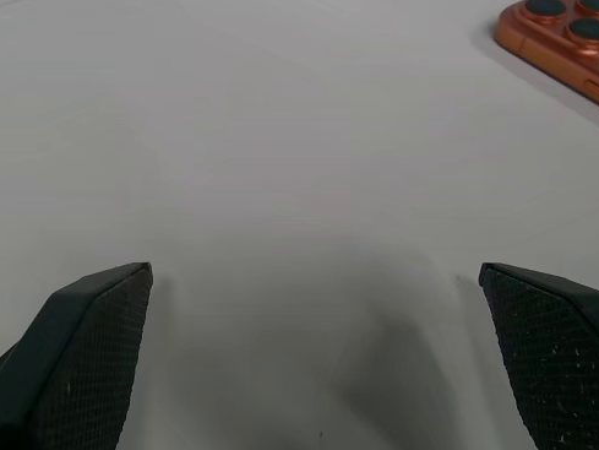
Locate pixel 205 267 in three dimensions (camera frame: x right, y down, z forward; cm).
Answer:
(-2.3, 1.0, 11.6)

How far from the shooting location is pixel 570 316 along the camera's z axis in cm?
7.3

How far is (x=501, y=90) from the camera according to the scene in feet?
0.538

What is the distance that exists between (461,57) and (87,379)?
0.161m

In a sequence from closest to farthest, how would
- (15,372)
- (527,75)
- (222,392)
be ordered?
(15,372) → (222,392) → (527,75)

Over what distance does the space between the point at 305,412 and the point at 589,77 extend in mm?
142

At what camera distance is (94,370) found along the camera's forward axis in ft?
0.225

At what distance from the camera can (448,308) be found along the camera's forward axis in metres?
0.111

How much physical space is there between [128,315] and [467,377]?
0.069 m

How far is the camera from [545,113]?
157mm

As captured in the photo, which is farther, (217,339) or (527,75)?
(527,75)

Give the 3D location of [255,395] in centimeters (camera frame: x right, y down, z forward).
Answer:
(-0.9, 3.5, 9.7)

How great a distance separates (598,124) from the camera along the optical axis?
153 mm

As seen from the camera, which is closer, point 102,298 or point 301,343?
point 102,298

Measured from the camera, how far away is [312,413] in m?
0.096

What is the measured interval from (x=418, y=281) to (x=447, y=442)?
3.6 centimetres

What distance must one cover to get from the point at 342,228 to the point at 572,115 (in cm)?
8.8

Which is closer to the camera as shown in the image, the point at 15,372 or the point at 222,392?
the point at 15,372

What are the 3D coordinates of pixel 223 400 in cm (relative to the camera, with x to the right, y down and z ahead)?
(-1.5, 3.6, 9.6)

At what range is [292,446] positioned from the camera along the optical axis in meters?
0.093

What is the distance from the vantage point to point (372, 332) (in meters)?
0.108

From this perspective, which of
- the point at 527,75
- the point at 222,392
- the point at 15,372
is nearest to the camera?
the point at 15,372
